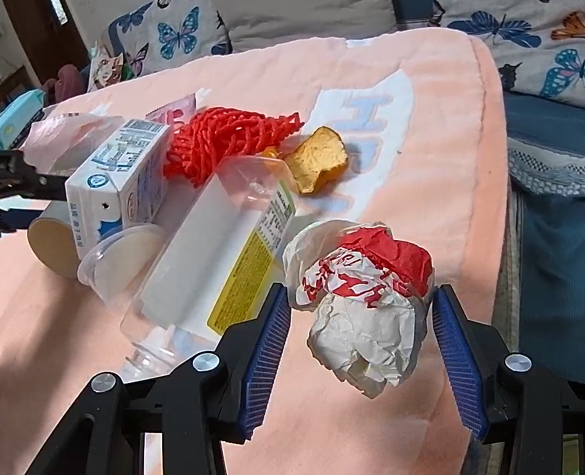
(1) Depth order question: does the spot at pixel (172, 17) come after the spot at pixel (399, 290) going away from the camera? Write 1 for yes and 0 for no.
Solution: 1
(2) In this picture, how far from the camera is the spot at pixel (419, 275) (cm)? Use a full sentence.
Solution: The scene depth at the spot at pixel (419, 275) is 10.4 centimetres.
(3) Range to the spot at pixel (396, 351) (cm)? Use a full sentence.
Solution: Relative to the camera, the spot at pixel (396, 351) sits at a depth of 9.6 centimetres.
